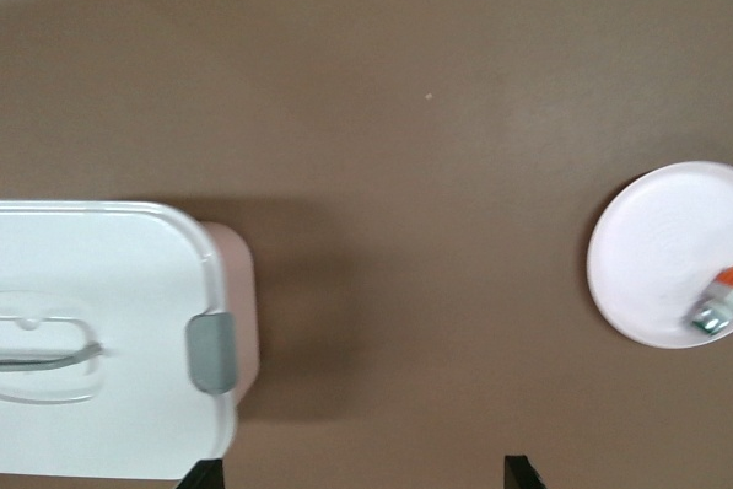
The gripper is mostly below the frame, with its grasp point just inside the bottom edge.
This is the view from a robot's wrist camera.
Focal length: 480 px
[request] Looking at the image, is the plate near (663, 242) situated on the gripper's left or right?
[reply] That's right.
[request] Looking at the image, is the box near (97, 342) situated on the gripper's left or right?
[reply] That's left.
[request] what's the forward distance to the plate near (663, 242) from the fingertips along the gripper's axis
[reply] About 32.4 centimeters, forward only.
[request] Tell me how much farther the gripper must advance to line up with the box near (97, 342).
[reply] Estimated 22.5 centimeters.
